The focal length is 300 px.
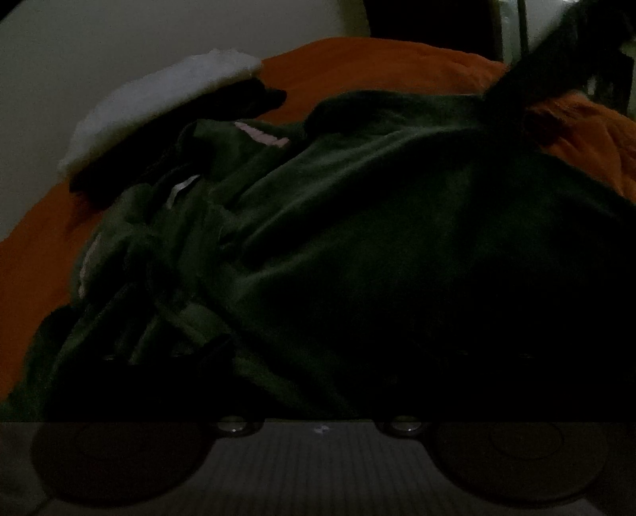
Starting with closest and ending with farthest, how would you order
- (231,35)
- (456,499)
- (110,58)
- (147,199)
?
(456,499) → (147,199) → (110,58) → (231,35)

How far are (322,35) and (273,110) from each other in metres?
0.90

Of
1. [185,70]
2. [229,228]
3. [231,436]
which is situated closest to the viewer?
[231,436]

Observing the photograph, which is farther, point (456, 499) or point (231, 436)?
point (231, 436)

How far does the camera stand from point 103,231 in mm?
242

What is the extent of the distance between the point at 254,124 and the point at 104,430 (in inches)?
12.60

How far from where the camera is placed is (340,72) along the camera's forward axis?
0.47 m

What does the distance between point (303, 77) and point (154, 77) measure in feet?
0.95

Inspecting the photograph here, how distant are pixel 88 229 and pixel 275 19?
998 mm

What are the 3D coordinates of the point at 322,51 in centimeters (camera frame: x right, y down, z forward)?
(0.5, -57.0, 61.5)

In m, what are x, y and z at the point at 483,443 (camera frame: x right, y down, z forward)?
(0.038, 0.041, 0.053)

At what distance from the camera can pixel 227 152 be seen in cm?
28.3

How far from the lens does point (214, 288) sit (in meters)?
0.20

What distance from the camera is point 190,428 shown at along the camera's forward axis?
0.210 feet

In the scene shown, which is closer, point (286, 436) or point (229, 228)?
point (286, 436)

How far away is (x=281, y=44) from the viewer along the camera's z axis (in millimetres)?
877

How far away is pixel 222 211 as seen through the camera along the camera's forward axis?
0.25 m

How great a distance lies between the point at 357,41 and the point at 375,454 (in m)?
0.88

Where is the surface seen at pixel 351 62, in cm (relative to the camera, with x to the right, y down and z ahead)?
(6.3, -42.8, 49.7)

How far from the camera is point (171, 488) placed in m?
0.04

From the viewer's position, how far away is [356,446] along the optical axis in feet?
0.20

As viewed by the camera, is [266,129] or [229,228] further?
[266,129]

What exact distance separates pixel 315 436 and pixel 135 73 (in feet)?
3.51
